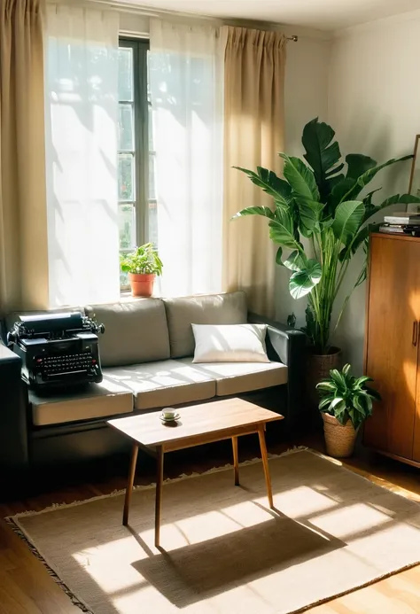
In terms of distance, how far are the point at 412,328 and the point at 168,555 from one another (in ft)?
5.94

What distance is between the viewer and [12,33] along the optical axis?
4070 mm

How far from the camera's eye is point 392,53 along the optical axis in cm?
470

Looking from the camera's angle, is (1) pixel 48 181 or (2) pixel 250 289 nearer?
(1) pixel 48 181

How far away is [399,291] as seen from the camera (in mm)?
4102

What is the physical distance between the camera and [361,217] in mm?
4395

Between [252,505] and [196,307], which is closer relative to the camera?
[252,505]

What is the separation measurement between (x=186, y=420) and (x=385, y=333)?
1383 millimetres

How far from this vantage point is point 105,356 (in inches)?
175

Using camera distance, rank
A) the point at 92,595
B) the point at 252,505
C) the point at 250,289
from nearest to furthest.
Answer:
the point at 92,595 < the point at 252,505 < the point at 250,289

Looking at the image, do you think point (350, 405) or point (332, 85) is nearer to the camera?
point (350, 405)

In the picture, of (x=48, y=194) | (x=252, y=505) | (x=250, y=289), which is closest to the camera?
(x=252, y=505)

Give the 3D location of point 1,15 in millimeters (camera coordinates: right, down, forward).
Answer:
(-1115, -1558, 3994)

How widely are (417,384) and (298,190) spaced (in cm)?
134

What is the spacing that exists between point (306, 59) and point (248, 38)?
522 millimetres

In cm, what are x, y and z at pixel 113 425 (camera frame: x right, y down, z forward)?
(-44, 54, 341)

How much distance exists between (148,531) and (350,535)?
0.92 meters

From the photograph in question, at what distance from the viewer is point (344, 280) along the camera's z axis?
5199 millimetres

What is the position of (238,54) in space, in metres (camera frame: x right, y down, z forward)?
(0.19, -1.64, 4.85)

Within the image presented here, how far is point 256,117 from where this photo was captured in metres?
4.96

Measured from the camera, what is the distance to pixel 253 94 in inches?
194

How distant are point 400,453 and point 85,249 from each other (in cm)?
219

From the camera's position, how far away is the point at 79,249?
4508mm
